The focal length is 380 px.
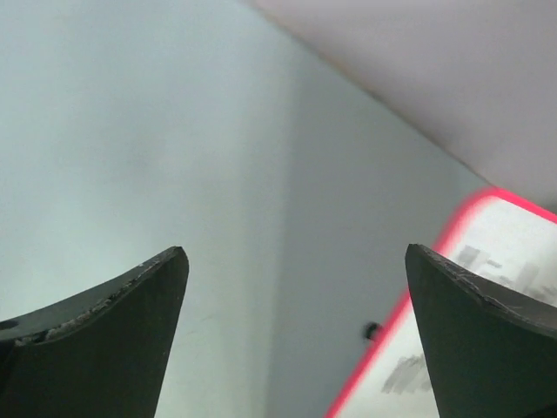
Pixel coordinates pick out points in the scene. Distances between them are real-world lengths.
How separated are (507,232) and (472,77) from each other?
1.397 feet

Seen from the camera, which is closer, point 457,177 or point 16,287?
point 16,287

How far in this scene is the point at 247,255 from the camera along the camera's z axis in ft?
1.25

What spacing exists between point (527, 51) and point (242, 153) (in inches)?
17.15

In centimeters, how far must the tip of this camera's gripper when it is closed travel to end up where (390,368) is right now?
16.1

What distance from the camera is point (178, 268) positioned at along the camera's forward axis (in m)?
0.14

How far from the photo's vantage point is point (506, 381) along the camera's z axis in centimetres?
7.5

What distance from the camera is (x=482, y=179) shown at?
0.75 meters

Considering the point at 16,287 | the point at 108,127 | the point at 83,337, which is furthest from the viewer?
the point at 108,127

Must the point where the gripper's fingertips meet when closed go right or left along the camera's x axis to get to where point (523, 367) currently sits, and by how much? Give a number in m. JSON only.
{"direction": "right", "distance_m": 0.040}

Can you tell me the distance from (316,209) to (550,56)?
0.41 metres

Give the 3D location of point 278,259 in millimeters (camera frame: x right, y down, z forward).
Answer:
(0, 53, 399)

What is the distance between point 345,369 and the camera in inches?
15.88

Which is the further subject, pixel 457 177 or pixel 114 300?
pixel 457 177

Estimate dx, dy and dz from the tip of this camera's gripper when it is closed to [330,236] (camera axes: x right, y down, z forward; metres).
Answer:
(0.056, 0.014, 0.303)

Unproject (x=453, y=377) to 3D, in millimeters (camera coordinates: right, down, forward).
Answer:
(49, 47, 102)

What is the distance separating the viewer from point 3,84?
30.6 cm

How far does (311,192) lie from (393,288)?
6.75 inches

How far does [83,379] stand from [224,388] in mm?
273

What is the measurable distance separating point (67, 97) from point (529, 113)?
2.173ft

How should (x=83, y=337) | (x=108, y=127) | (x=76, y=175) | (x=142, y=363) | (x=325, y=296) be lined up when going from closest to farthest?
(x=83, y=337), (x=142, y=363), (x=76, y=175), (x=108, y=127), (x=325, y=296)

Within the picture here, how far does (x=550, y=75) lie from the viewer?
531 mm

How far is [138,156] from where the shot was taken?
349 mm

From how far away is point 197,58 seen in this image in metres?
0.42

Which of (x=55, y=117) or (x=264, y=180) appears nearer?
(x=55, y=117)

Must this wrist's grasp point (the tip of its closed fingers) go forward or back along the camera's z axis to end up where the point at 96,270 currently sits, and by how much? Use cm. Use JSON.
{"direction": "forward", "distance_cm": 15.2}

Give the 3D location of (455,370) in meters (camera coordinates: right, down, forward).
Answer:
(0.049, 0.045, 0.101)
